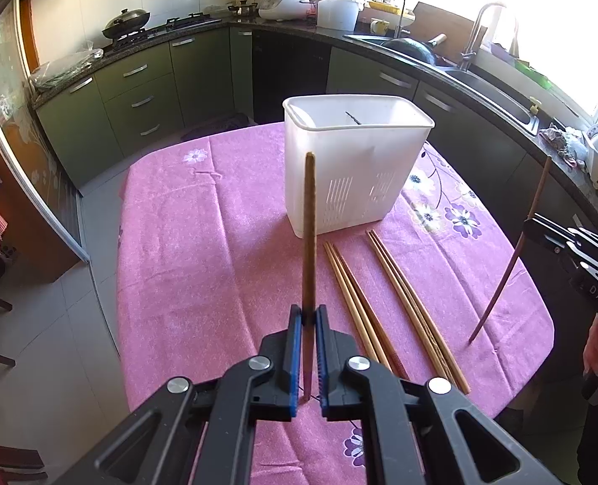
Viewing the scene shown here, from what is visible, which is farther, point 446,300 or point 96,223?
point 96,223

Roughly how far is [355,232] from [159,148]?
1741 mm

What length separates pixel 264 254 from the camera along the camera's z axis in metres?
0.307

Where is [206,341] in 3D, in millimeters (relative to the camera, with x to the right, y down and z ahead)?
(-97, 102, 244)

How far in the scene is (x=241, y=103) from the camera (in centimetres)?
163.0

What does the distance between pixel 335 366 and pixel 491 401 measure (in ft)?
0.970

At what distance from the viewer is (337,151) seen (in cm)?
21.3

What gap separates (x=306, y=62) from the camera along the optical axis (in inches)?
38.41

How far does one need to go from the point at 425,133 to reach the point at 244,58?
1551 millimetres

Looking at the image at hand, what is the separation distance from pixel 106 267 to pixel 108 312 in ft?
0.848

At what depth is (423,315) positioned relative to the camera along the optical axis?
0.268 meters

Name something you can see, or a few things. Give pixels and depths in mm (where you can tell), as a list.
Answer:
- white slotted utensil holder (355, 168): 238 mm
- pink flowered cloth (208, 243): 310 mm
- brown chopstick (309, 226)

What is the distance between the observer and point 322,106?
9.04 inches

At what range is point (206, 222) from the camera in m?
0.329

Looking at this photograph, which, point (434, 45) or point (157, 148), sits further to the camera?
point (157, 148)

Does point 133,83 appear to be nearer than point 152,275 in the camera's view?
No

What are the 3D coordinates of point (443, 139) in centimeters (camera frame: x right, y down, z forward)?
(47.4, -34.4, 71.0)

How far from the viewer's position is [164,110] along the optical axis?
137.3cm
